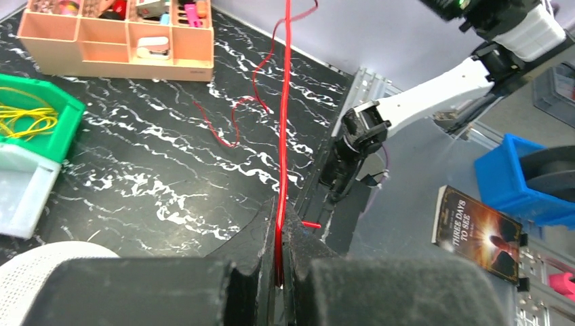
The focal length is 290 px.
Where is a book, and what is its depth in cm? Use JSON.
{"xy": [476, 232], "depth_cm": 65.7}
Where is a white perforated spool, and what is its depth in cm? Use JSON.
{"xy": [24, 273], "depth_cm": 36.8}
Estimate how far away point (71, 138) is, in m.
0.494
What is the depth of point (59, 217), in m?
0.464
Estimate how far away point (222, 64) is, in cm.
69.1
